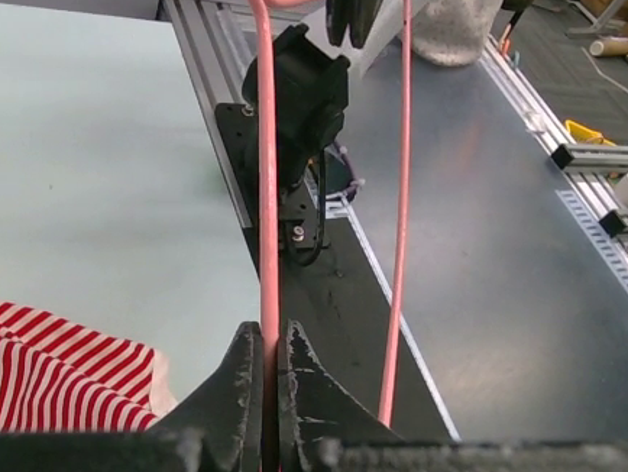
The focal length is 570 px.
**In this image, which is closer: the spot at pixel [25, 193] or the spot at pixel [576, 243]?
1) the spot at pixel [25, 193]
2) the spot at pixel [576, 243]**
1

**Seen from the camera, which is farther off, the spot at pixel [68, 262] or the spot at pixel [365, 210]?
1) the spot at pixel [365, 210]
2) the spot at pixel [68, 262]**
1

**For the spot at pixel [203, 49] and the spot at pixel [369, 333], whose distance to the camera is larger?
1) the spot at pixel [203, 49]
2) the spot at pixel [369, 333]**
1

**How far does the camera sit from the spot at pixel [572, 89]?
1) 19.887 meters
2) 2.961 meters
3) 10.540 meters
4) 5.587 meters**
2

